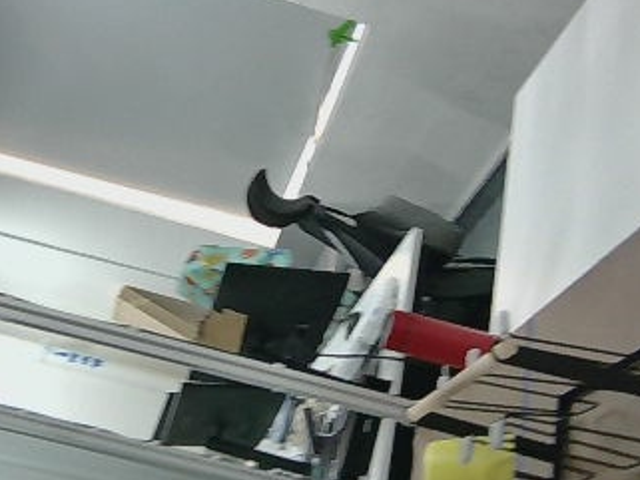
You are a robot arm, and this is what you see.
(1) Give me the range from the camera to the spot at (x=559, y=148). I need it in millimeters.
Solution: approx. 1247 millimeters
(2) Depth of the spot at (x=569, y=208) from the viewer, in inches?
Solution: approx. 45.9 inches
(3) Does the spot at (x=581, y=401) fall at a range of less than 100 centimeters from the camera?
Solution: yes
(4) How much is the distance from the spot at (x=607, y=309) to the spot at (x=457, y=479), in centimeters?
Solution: approx. 22.3 centimeters
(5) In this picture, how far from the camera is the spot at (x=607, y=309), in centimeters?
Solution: approx. 84.3 centimeters
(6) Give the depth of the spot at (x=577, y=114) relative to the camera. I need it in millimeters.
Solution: approx. 1226 millimeters
